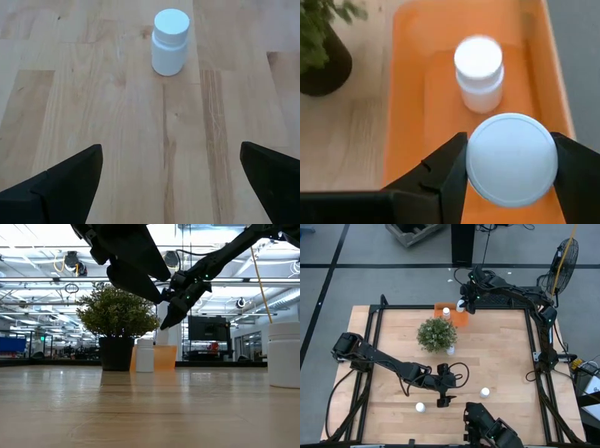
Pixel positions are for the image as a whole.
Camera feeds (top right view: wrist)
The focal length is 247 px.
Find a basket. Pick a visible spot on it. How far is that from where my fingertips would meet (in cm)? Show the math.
Where the fingertips would meet: pixel (507, 142), depth ~ 10.9 cm
Basket: pixel (411, 99), depth ~ 21.6 cm
Forward = object depth - fingertip depth = 21.6 - 10.9 = 10.7 cm
Right of the fingertips ~ -7.5 cm
Down from the fingertips ~ -2.0 cm
Distance = sqrt(forward**2 + right**2 + down**2) = sqrt(10.7**2 + (-7.5)**2 + (-2.0)**2) = 13.2 cm
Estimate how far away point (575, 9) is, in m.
1.265
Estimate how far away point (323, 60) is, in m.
0.162
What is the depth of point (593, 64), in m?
1.149
